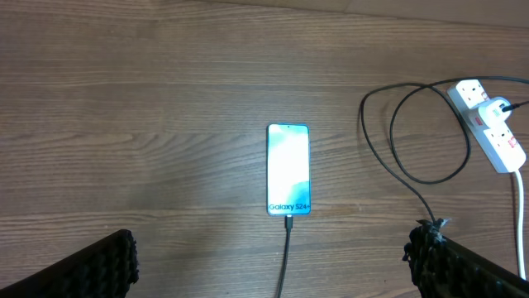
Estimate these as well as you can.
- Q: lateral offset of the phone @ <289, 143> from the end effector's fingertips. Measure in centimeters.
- Looks like 4.3 cm right.
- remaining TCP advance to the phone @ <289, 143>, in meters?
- Close to 0.362 m.
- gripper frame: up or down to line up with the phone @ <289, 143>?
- Move the gripper down.
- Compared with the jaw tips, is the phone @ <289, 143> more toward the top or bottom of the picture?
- The phone @ <289, 143> is closer to the top edge than the jaw tips.
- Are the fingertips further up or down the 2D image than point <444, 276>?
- In the 2D image, the fingertips appear further up.
